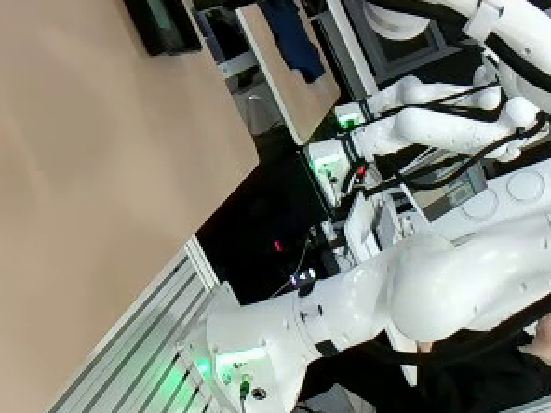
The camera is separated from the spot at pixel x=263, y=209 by 80.9 inches.
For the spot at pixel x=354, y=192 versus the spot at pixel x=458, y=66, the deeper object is the spot at pixel x=458, y=66.
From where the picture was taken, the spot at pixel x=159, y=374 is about 33.9 inches away.
